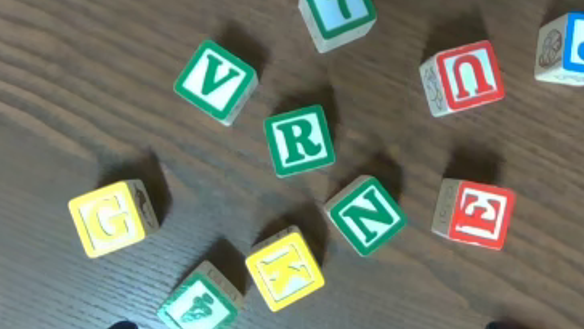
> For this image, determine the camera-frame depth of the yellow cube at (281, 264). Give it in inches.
10.0 in
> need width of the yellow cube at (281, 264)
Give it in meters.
0.031 m
